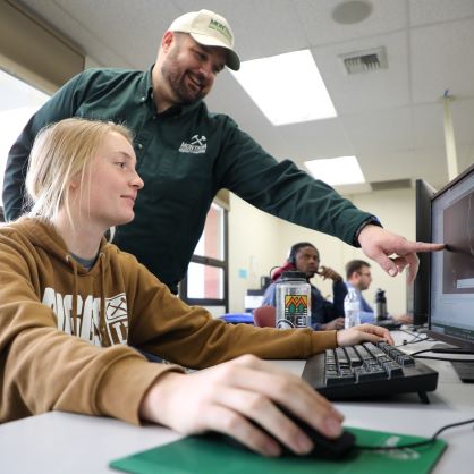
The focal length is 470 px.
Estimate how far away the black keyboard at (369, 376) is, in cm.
57.0
